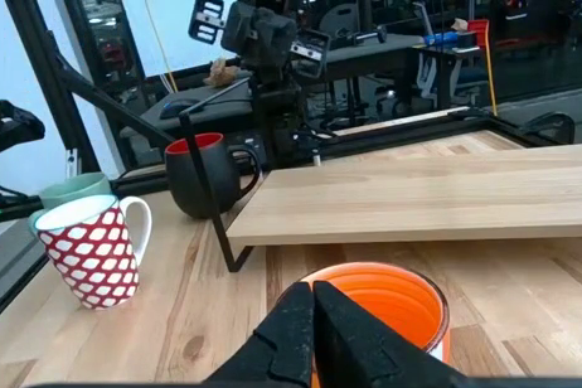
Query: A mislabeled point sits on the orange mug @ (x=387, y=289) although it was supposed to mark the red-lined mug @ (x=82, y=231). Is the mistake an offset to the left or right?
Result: Right.
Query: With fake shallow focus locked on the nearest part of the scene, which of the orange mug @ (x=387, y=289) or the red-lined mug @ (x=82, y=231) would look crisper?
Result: The orange mug.
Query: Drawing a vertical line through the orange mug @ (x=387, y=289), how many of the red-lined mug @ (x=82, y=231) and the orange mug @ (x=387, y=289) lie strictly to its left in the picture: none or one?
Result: One.
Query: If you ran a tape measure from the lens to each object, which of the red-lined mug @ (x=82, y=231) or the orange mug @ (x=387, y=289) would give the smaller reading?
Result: The orange mug.
